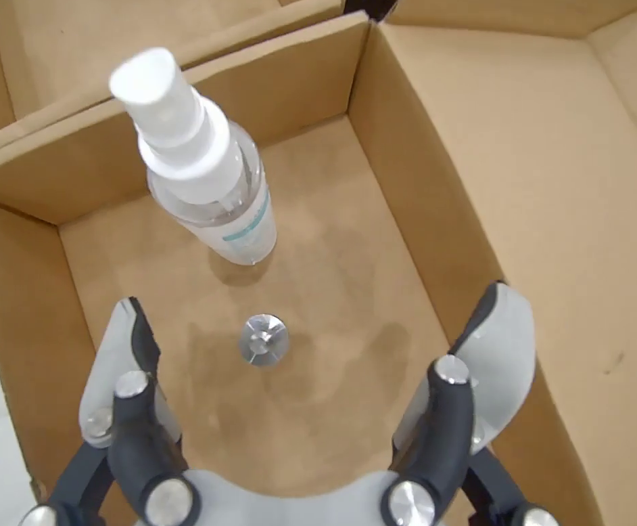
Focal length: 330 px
Give me the range from the camera to the surface at (266, 355). Answer in a sentence.
The image puts the surface at (266, 355) at a depth of 18.5cm.
Say the depth of the surface at (63, 515). Answer in a sentence.
The z-distance from the camera to the surface at (63, 515) is 6.1cm.
How far is the surface at (257, 517) from where the picture was taken? Answer in a sentence.
The camera sees the surface at (257, 517) at a depth of 5.2cm.
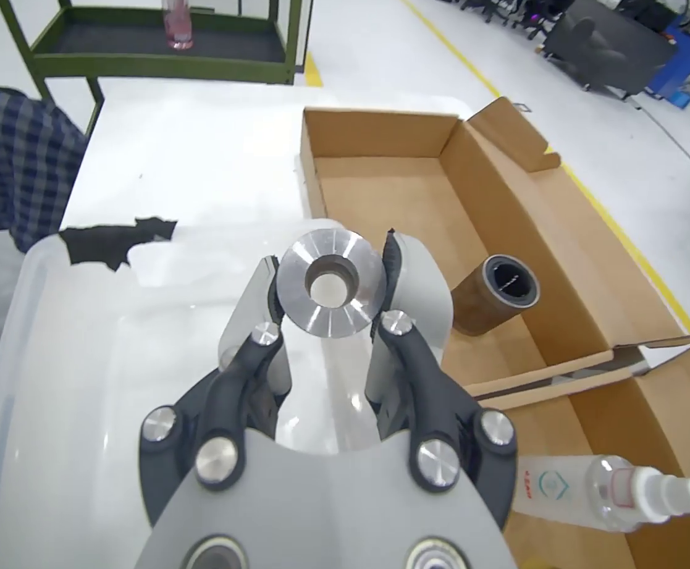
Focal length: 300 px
Give me the range from the camera to the surface at (508, 57). Answer in a sentence.
The image puts the surface at (508, 57) at a depth of 246.7cm.
Say the depth of the surface at (493, 238). Answer in a sentence.
The z-distance from the camera to the surface at (493, 238) is 34.4cm.
How far is the surface at (137, 504) from where the picture was taken? Answer in a sentence.
The camera sees the surface at (137, 504) at a depth of 19.7cm.
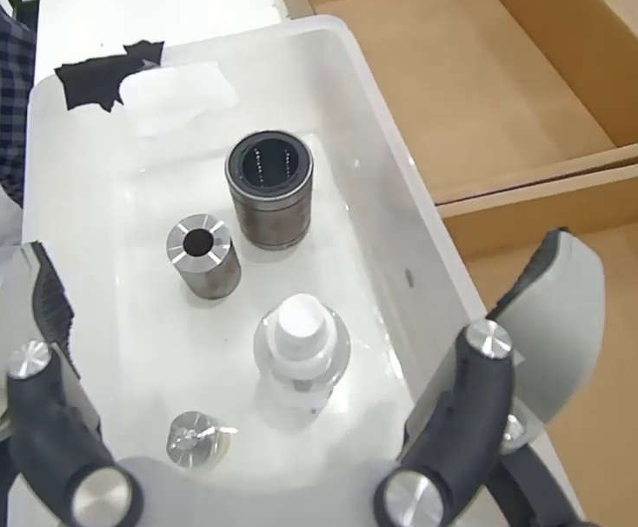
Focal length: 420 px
Give me the range from the camera to the surface at (485, 412). Answer in a sentence.
The image puts the surface at (485, 412) at a depth of 7.9cm.
Say the depth of the surface at (567, 438). Answer in a sentence.
The z-distance from the camera to the surface at (567, 438) is 25.1cm.
How far is the surface at (230, 136) from where the picture was taken? Answer in a sentence.
The camera sees the surface at (230, 136) at a depth of 31.1cm.
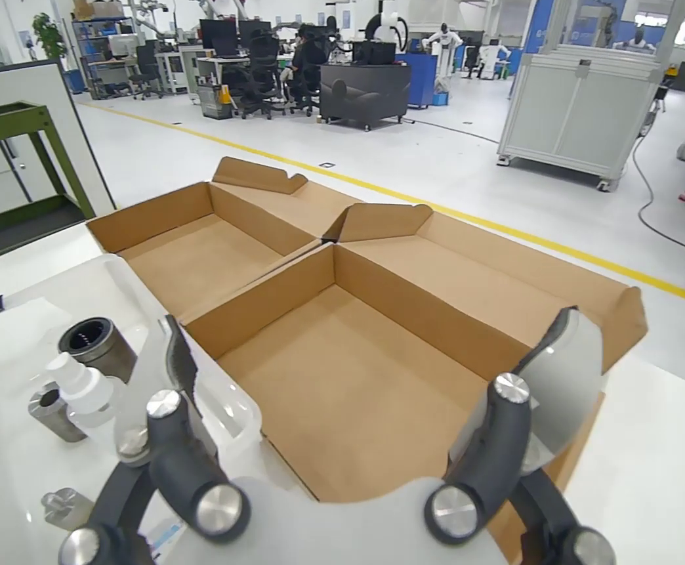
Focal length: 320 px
Give me the range from the camera to the surface at (412, 92). Answer in a sentence.
The image puts the surface at (412, 92) at a depth of 418.4cm.
Say the depth of the surface at (243, 234). Answer in a sentence.
The z-distance from the camera to the surface at (243, 234) is 57.6cm.
How far is the surface at (266, 160) from where the picture was taken? Answer in a sentence.
The camera sees the surface at (266, 160) at a depth of 274.4cm.
